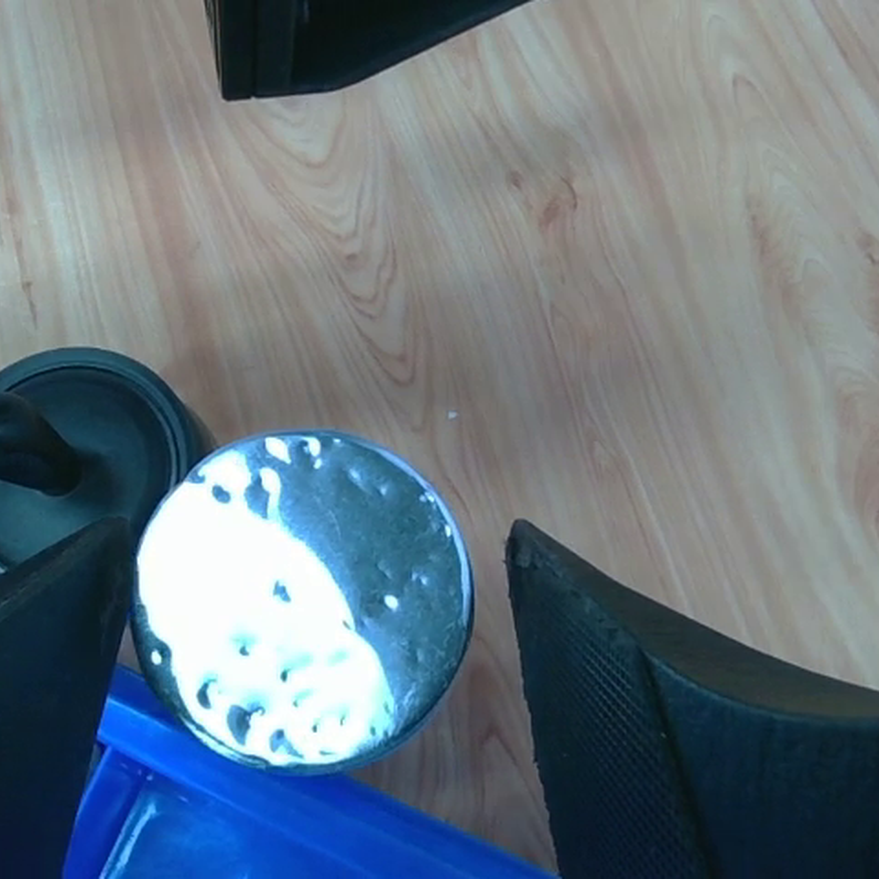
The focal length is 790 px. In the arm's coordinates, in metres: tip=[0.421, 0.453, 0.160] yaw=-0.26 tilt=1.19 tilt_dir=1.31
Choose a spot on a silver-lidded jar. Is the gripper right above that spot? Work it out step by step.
Silver-lidded jar: at (301, 597)
Going straight down, the gripper lands at: (311, 537)
Error right in the image ≈ -0.001 m
Error up in the image ≈ -0.014 m
Image right, in the arm's axes = (cos(yaw), sin(yaw)) = (cos(-0.26), sin(-0.26)) = (0.966, -0.257)
Image up, in the arm's axes = (-sin(yaw), cos(yaw)) = (0.257, 0.966)
Move = error right * image right + error up * image up = -0.001 * (0.966, -0.257) + (-0.014) * (0.257, 0.966) = (-0.005, -0.013) m
Target = tip + move = (0.421, 0.453) + (-0.005, -0.013) = (0.416, 0.440) m
Distance to move = sqrt((-0.005)^2 + (-0.013)^2) = 0.014 m
Lined up (within 0.02 m)? 0.014 < 0.02, so yes
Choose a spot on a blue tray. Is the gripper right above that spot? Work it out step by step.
Blue tray: at (162, 826)
Going straight down, the gripper lands at: (311, 537)
Error right in the image ≈ -0.052 m
Error up in the image ≈ -0.069 m
Image right, in the arm's axes = (cos(yaw), sin(yaw)) = (cos(-0.26), sin(-0.26)) = (0.966, -0.257)
Image up, in the arm's axes = (-sin(yaw), cos(yaw)) = (0.257, 0.966)
Move = error right * image right + error up * image up = -0.052 * (0.966, -0.257) + (-0.069) * (0.257, 0.966) = (-0.068, -0.053) m
Target = tip + move = (0.421, 0.453) + (-0.068, -0.053) = (0.353, 0.400) m
Distance to move = sqrt((-0.068)^2 + (-0.053)^2) = 0.086 m
Lined up (within 0.02 m)? 0.086 >= 0.02, so no
